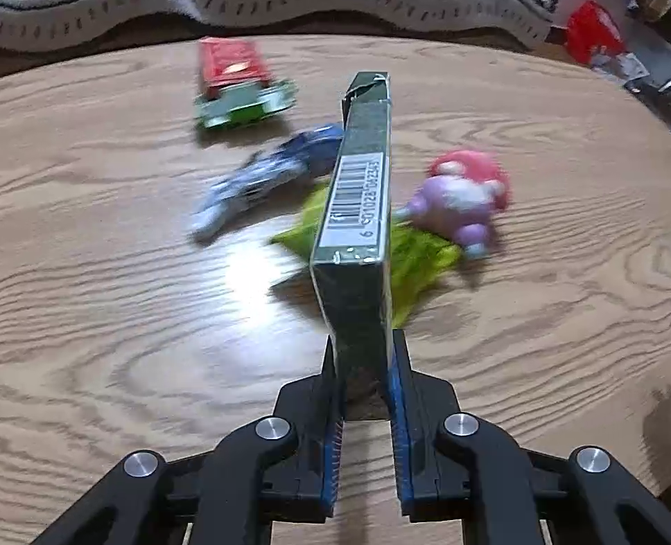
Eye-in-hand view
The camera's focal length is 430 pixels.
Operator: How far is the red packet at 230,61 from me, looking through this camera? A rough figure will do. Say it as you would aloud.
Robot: thirty-three centimetres
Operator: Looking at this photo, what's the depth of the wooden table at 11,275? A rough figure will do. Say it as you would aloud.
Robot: twenty-one centimetres
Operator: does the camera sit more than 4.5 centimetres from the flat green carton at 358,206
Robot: yes
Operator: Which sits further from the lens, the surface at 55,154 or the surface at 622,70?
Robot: the surface at 622,70
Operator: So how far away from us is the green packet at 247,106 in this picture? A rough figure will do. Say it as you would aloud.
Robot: thirty centimetres
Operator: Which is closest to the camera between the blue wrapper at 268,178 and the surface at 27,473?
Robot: the surface at 27,473
